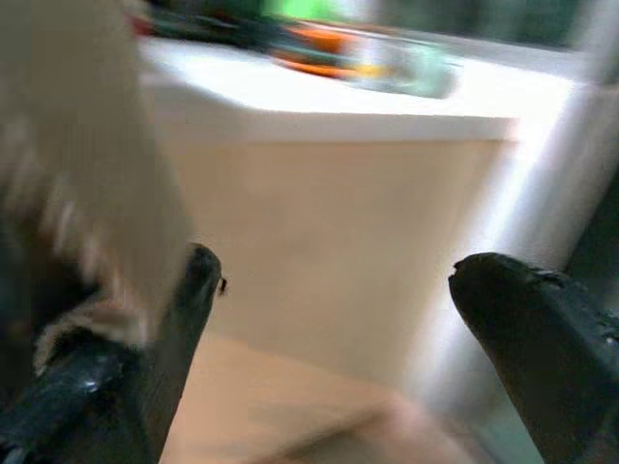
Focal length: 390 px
How far is point [532, 25] located from point [481, 48]?
A. 13.1 cm B. 20.3 cm
=> A
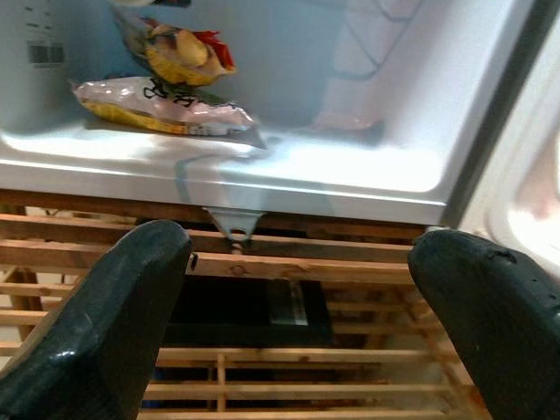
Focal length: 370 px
How far is point [427, 137] located from point [497, 410]?
A. 63.4 cm B. 32.5 cm
=> B
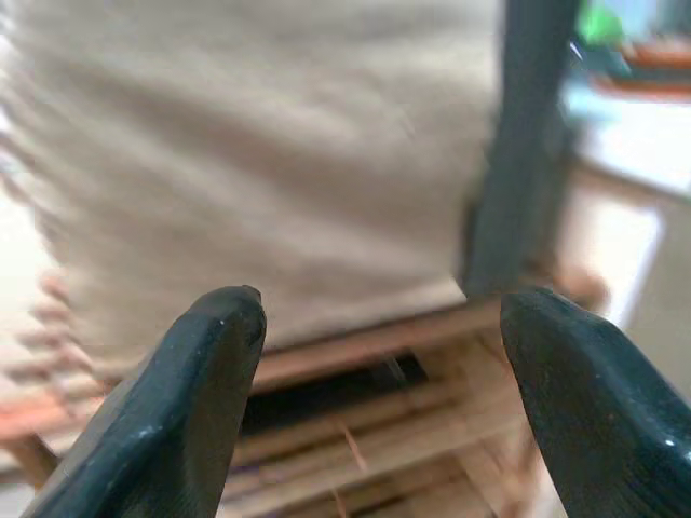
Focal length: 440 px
How far is point [185, 381] located from point [619, 469]?
A. 3.4 cm B. 6.2 cm
=> B
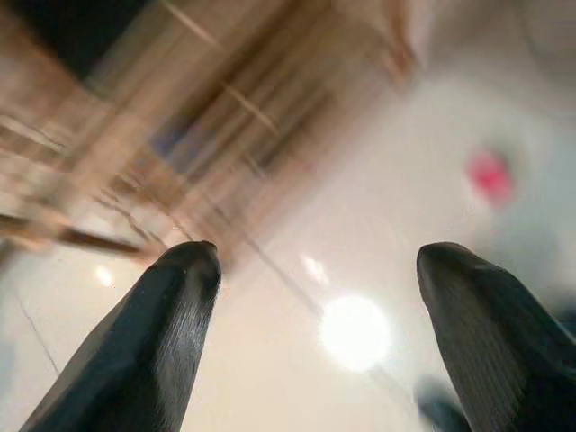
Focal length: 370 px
How far is point [417, 375] located from point [373, 371]?
A. 8.1 cm B. 3.8 cm
=> A
